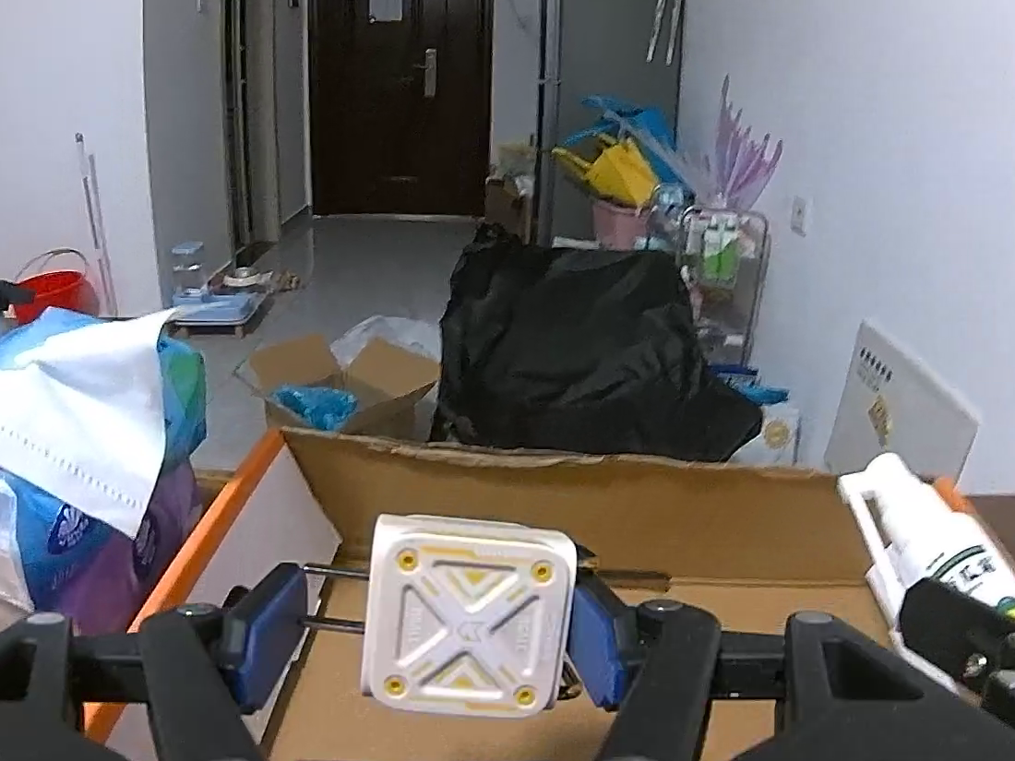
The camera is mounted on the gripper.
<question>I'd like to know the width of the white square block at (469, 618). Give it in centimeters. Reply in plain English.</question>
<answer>The white square block at (469, 618) measures 3.8 cm across.</answer>
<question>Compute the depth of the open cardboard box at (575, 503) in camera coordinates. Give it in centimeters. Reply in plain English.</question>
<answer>The open cardboard box at (575, 503) has a depth from the camera of 30.1 cm.</answer>
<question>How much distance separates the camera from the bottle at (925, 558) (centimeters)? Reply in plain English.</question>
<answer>Measured from the camera, the bottle at (925, 558) is 14.0 cm away.</answer>
